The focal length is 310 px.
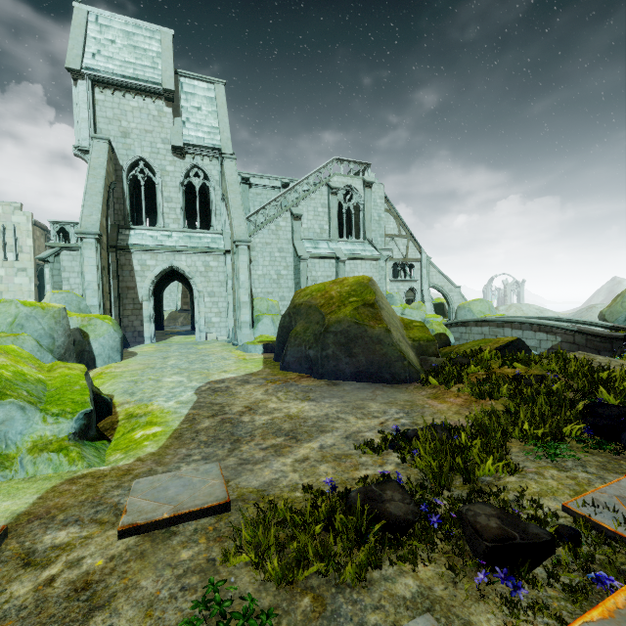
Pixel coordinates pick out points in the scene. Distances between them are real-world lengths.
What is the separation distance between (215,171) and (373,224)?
15.1 metres

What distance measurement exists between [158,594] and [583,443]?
5341 mm

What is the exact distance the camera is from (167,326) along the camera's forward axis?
37250 mm

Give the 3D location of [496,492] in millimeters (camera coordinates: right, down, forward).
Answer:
(1877, 1837, 3203)

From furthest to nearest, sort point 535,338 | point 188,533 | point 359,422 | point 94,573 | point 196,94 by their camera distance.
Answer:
1. point 196,94
2. point 535,338
3. point 359,422
4. point 188,533
5. point 94,573

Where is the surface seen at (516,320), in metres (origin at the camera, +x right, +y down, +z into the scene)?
(12.84, 0.46, 19.70)

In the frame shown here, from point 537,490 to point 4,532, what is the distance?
17.0ft

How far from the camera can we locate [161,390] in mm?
8625

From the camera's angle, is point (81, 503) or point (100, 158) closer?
point (81, 503)

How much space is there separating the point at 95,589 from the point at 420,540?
259 cm

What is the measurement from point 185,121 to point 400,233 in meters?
21.0

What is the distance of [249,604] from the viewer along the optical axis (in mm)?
2150

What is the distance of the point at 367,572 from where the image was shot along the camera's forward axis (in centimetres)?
247

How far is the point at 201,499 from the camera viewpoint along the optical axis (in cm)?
328

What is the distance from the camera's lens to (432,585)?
2.34 metres

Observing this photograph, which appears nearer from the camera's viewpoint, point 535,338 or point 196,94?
point 535,338

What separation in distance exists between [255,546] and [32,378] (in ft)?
19.2

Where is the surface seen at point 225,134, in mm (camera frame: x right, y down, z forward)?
(-5943, -12119, 21250)

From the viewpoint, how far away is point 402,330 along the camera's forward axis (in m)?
11.2

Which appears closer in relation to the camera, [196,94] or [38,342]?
[38,342]

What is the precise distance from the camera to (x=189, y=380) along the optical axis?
9.64 meters

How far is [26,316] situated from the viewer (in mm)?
9797

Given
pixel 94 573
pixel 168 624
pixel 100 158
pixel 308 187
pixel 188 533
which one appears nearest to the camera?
pixel 168 624
